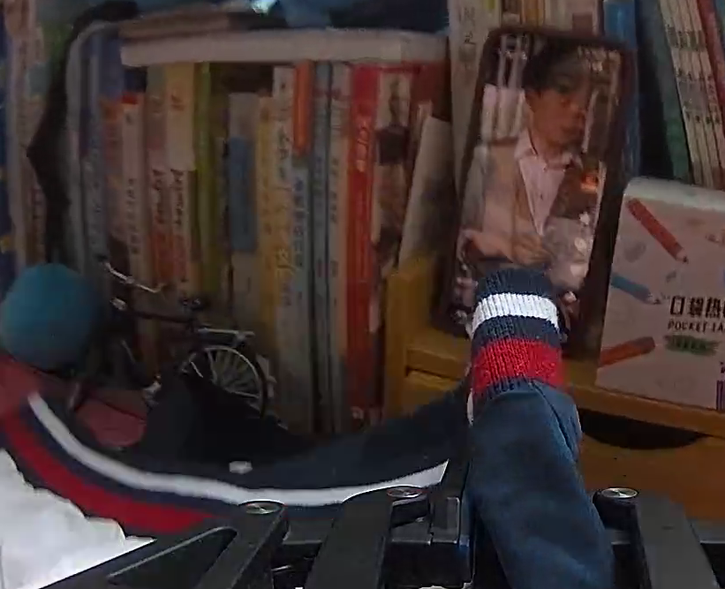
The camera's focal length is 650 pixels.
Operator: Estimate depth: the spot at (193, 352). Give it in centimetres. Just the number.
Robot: 41.6
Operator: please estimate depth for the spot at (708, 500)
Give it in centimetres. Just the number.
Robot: 27.4
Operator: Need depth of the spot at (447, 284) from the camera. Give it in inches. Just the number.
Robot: 13.5
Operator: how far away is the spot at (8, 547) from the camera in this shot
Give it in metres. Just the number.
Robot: 0.252
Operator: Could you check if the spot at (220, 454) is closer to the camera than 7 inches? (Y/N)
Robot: N
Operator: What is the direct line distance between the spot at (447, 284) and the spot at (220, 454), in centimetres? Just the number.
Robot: 15.3
